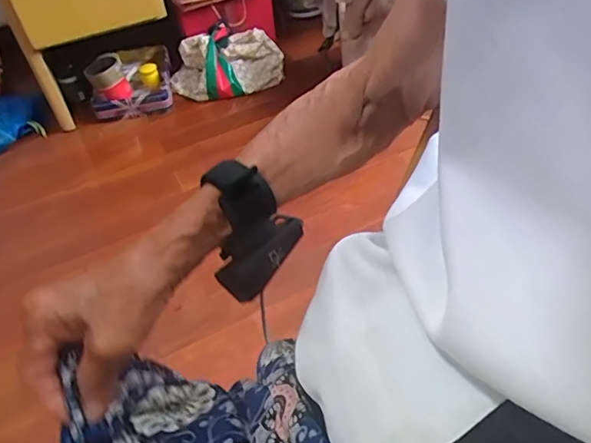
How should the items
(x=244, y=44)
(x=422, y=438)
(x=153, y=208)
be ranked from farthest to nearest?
(x=244, y=44)
(x=153, y=208)
(x=422, y=438)

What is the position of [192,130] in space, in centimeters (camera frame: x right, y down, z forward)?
(-25.7, -22.6, 126.0)

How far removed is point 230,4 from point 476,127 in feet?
4.144

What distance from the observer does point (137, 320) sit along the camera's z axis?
0.943ft

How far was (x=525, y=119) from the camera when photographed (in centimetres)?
17.3

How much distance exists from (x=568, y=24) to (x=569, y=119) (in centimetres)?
2.9

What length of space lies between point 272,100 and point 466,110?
1.198 meters

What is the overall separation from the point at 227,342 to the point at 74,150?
27.52 inches

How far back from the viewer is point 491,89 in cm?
18.2

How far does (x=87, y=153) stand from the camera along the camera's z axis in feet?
4.058

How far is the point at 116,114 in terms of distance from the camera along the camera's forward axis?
1.273 meters

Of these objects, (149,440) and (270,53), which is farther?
(270,53)

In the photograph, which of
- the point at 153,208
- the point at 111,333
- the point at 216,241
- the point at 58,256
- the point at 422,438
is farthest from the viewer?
the point at 153,208

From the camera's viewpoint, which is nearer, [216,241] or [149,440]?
[149,440]

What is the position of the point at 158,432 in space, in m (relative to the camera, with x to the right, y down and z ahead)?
(-0.078, 0.120, 0.294)

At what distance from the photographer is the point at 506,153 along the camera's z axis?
0.182 m

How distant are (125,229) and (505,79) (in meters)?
0.972

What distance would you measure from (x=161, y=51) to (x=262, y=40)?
32.3 centimetres

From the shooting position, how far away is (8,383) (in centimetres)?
82.0

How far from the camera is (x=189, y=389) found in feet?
1.026

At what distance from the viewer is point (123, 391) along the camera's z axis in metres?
0.310

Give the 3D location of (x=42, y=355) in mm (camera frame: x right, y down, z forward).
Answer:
(-140, 74, 286)
